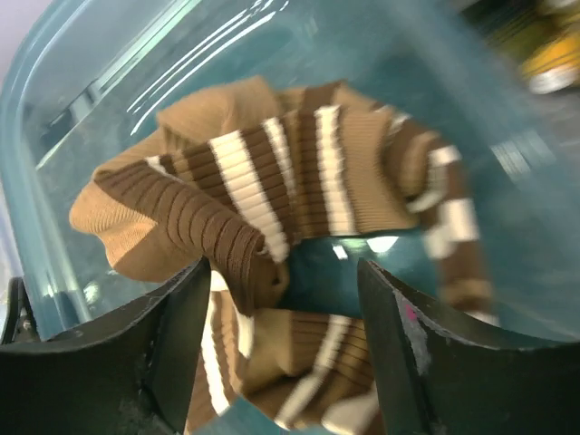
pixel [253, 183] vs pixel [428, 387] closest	Pixel [428, 387].
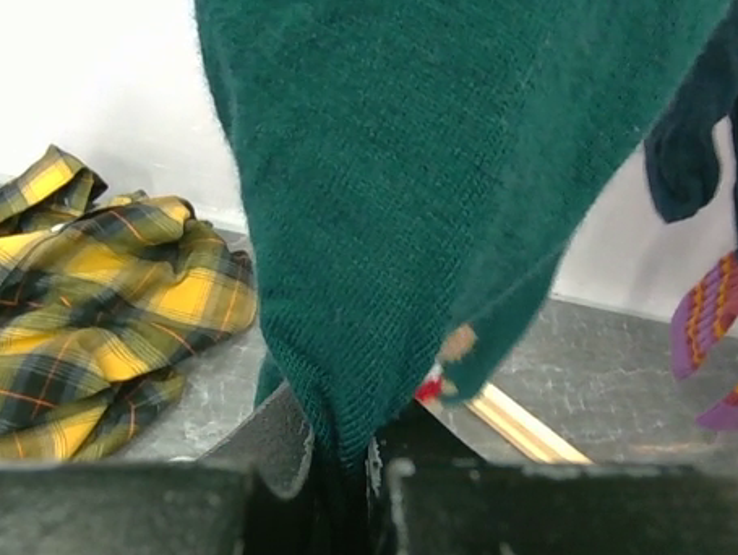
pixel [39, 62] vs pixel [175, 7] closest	Pixel [175, 7].
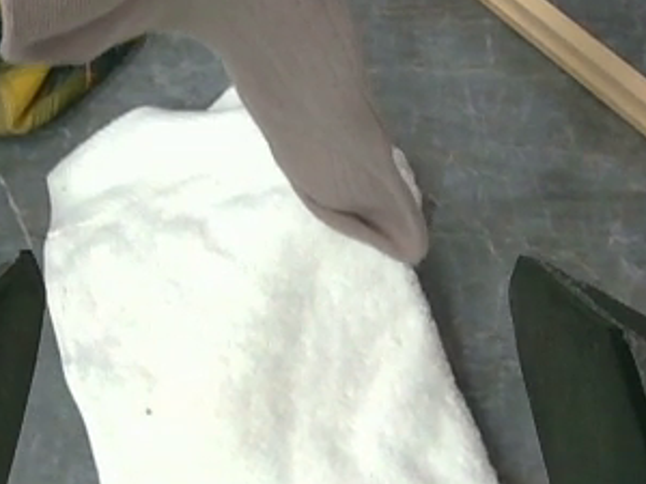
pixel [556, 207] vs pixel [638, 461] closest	Pixel [638, 461].
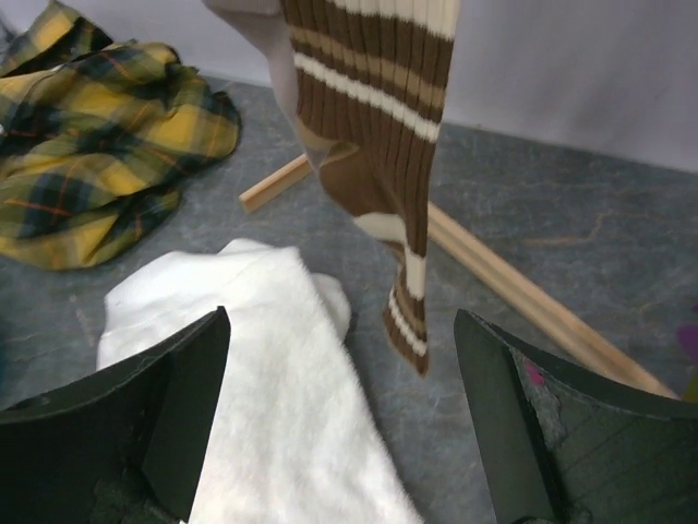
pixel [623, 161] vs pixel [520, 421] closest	Pixel [520, 421].
